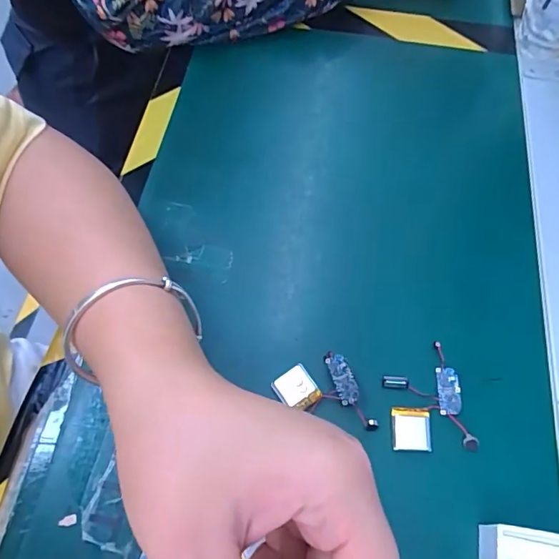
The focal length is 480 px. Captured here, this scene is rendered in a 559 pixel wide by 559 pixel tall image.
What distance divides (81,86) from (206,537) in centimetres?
57.6

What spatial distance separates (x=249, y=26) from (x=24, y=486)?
38.6 centimetres

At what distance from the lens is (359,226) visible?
35.1 centimetres

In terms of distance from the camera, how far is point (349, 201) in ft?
1.184

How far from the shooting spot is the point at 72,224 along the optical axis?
0.799ft

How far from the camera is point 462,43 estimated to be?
432 mm

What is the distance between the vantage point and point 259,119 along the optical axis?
38.9 cm

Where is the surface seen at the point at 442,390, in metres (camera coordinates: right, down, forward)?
(0.097, 0.066, 0.282)

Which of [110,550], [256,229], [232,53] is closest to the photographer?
[110,550]

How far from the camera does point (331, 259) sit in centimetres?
33.3

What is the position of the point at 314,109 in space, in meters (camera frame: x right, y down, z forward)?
(0.029, -0.143, 0.399)

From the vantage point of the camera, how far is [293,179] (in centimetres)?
35.6

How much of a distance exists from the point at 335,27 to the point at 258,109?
120 millimetres

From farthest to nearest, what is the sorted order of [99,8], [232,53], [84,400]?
1. [232,53]
2. [99,8]
3. [84,400]

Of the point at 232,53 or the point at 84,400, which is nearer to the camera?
the point at 84,400

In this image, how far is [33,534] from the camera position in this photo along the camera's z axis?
0.802 feet

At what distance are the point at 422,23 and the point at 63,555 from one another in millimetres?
494

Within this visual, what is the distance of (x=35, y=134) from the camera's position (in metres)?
0.283

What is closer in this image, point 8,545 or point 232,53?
point 8,545

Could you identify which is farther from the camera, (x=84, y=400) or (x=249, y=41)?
(x=249, y=41)

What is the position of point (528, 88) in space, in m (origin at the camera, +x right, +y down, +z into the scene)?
(0.215, -0.164, 0.410)

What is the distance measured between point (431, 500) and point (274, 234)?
0.189 meters

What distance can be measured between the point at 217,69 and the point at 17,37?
12.86 inches
